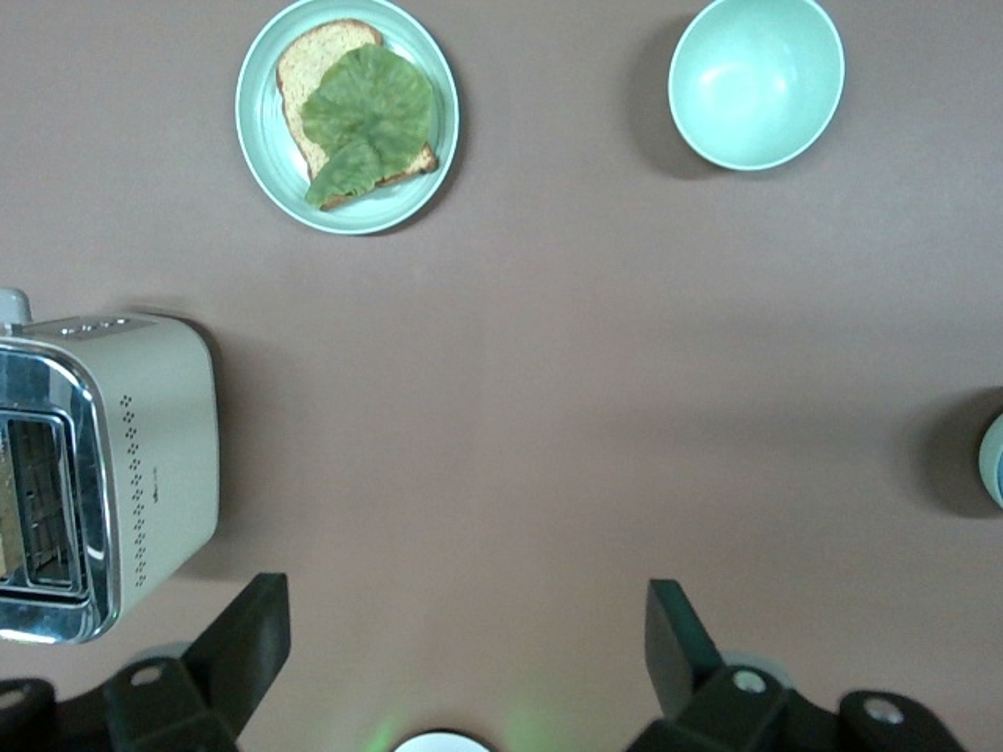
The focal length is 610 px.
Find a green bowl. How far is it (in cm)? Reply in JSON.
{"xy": [757, 69], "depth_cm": 51.2}
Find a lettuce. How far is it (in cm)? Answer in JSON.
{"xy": [367, 113], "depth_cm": 52.3}
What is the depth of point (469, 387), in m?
0.601
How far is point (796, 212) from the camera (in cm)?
54.5
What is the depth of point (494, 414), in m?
0.606
